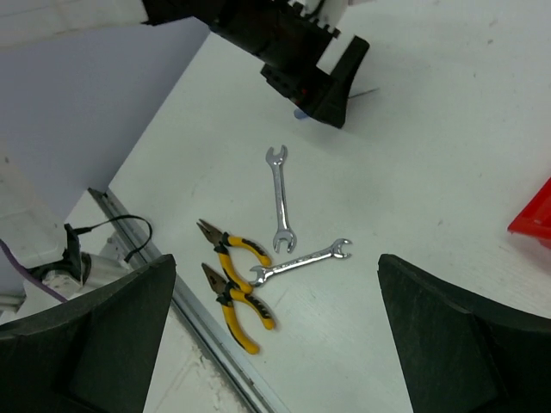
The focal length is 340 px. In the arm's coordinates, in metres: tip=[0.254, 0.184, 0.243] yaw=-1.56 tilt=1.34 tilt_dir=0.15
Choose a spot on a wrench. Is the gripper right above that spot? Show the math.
Wrench: at (333, 251)
Going straight down, the gripper lands at: (403, 325)
Error right in the picture ≈ -0.067 m
Error up in the picture ≈ 0.091 m
Picture right, in the arm's axes = (cos(yaw), sin(yaw)) = (cos(-1.56), sin(-1.56)) = (0.011, -1.000)
Picture up, in the arm's axes = (-sin(yaw), cos(yaw)) = (1.000, 0.011)
Move = error right × picture right + error up × picture up = -0.067 × (0.011, -1.000) + 0.091 × (1.000, 0.011) = (0.090, 0.068) m
Target = tip + move = (0.254, 0.184) + (0.090, 0.068) = (0.344, 0.252) m
Distance to move = √(0.090² + 0.068²) = 0.113 m
Lined up (within 0.02 m)? 0.113 ≥ 0.02, so no
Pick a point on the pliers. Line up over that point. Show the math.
Pliers: at (228, 292)
Going straight down, the gripper lands at: (403, 325)
Error right in the picture ≈ -0.220 m
Error up in the picture ≈ 0.059 m
Picture right, in the arm's axes = (cos(yaw), sin(yaw)) = (cos(-1.56), sin(-1.56)) = (0.011, -1.000)
Picture up, in the arm's axes = (-sin(yaw), cos(yaw)) = (1.000, 0.011)
Move = error right × picture right + error up × picture up = -0.220 × (0.011, -1.000) + 0.059 × (1.000, 0.011) = (0.057, 0.221) m
Target = tip + move = (0.254, 0.184) + (0.057, 0.221) = (0.311, 0.405) m
Distance to move = √(0.057² + 0.221²) = 0.228 m
Lined up before the move (within 0.02 m)? 0.228 ≥ 0.02, so no
